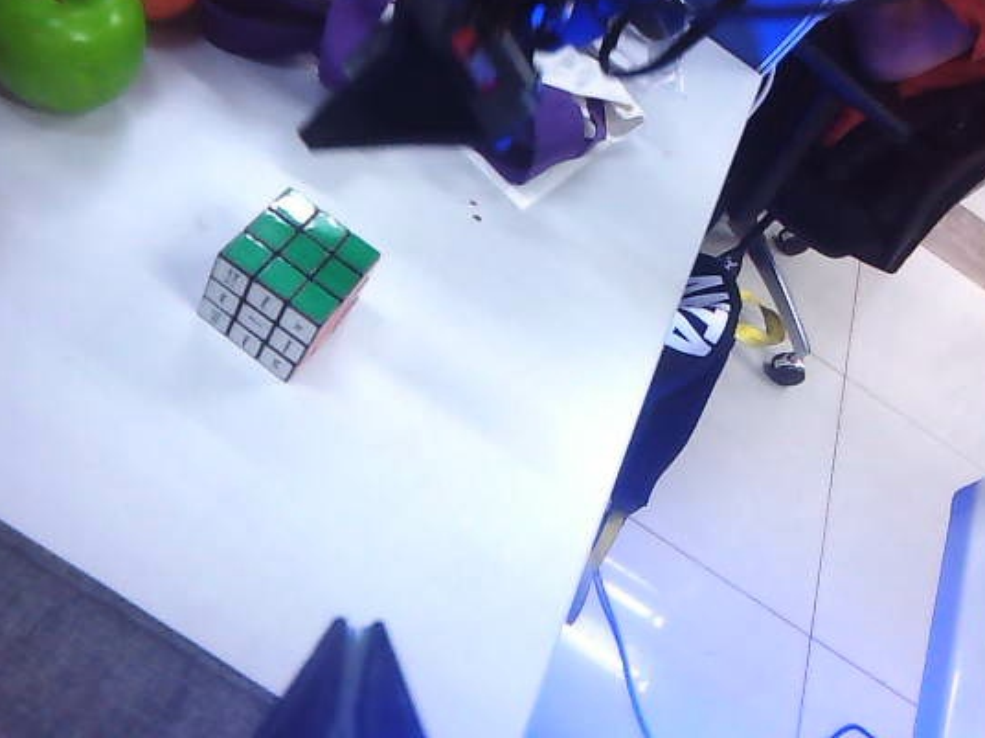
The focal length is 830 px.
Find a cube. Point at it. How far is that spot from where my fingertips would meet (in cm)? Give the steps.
Where the fingertips would meet: at (356, 633), depth ≈ 9.5 cm
Cube: at (285, 283), depth ≈ 37.8 cm
Forward = object depth - fingertip depth = 37.8 - 9.5 = 28.3 cm
Right of the fingertips ≈ -6.0 cm
Down from the fingertips ≈ -4.5 cm
Total distance = √(forward² + right² + down²) = √(28.3² + (-6.0)² + (-4.5)²) = 29.3 cm
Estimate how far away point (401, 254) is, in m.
0.489
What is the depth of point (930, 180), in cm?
124.7
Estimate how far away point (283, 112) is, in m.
0.510
